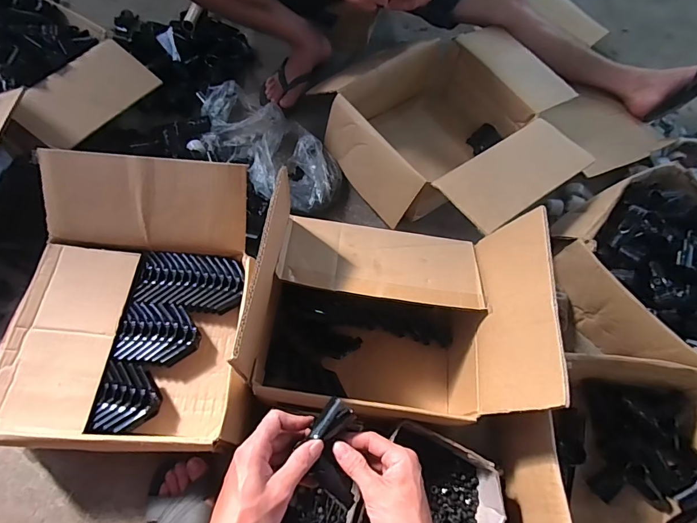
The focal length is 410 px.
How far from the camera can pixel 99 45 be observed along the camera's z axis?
2.669 feet

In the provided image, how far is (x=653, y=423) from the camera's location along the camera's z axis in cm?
63.7

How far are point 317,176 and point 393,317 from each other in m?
0.32

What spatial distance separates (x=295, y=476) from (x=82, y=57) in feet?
2.89

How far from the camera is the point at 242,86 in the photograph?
96.9 centimetres

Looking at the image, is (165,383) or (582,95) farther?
(582,95)

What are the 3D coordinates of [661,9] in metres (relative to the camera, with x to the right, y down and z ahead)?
(0.909, -0.736, 1.211)

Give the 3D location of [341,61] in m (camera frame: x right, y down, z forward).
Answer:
(-0.019, -0.527, 1.061)

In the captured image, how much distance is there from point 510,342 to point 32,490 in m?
0.71

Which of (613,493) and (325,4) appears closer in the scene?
(613,493)

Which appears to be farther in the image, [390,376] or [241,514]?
[390,376]

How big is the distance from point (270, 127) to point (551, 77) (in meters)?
0.60

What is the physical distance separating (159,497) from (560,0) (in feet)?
4.59

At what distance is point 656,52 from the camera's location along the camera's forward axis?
1141mm

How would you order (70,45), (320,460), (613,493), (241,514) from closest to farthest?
(241,514), (320,460), (613,493), (70,45)

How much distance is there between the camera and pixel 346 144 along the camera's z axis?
0.85m

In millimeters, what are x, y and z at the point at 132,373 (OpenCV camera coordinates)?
(-303, 156, 567)

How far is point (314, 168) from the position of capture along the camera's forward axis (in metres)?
0.82

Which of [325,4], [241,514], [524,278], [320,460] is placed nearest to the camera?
[241,514]

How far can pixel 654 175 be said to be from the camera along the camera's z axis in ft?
2.59

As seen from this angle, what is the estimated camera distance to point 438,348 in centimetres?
71.9

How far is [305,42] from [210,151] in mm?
332

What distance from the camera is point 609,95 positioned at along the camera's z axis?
986mm
